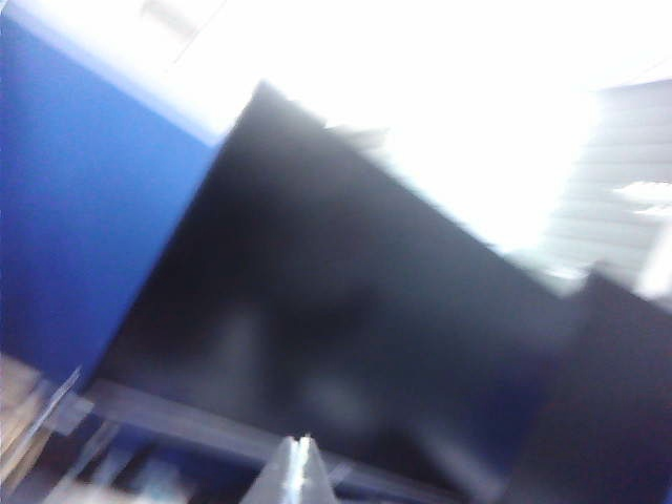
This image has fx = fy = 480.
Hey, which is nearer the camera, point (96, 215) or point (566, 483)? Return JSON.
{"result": "point (96, 215)"}
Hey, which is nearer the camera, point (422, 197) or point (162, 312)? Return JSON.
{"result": "point (162, 312)"}
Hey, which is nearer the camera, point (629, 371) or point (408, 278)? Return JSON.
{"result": "point (408, 278)"}
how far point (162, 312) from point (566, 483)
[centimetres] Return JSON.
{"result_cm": 71.5}
